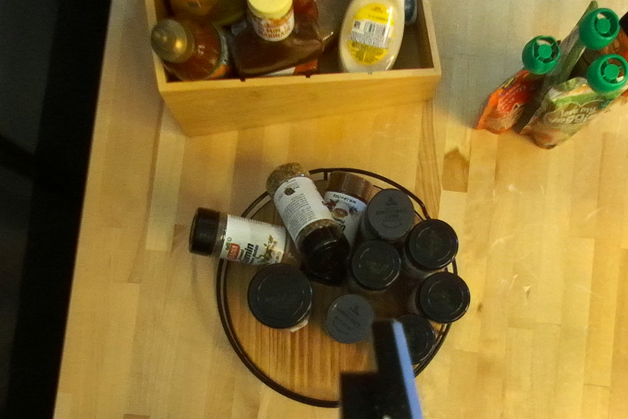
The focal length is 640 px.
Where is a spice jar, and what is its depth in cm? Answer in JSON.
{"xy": [313, 228], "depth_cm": 57.1}
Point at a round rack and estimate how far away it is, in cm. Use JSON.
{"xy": [297, 359], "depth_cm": 66.3}
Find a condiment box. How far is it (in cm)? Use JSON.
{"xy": [216, 105], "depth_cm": 62.3}
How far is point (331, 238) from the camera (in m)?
0.56
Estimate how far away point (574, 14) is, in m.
0.70
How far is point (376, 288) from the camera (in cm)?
54.7
